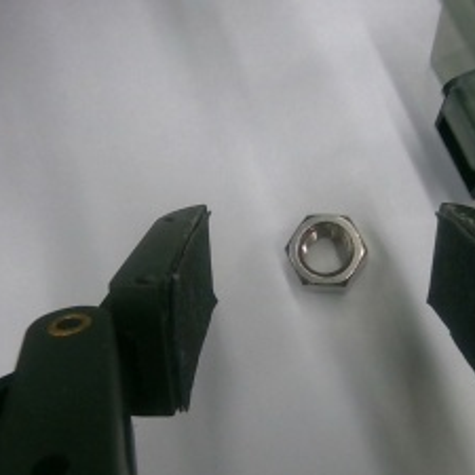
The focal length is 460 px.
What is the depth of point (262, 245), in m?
0.142
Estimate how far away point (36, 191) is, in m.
0.156
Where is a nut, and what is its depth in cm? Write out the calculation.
Location: (326, 269)
Opposite edges: (286, 250), (366, 250)
Span in the image = 366 - 286 = 80 px
True span ≈ 2.2 cm
Depth = focal length * true span / span in the image = 460 * 2.2 / 80 = 12.7 cm
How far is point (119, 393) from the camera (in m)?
0.061
